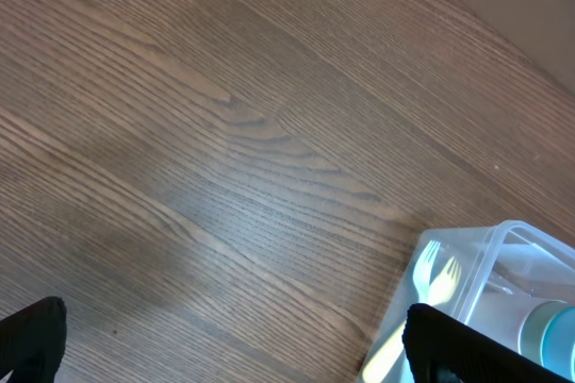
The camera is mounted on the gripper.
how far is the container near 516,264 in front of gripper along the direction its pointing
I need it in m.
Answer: Around 0.209 m forward.
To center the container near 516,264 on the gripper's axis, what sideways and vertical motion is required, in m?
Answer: Go 0.282 m right and 0.145 m down.
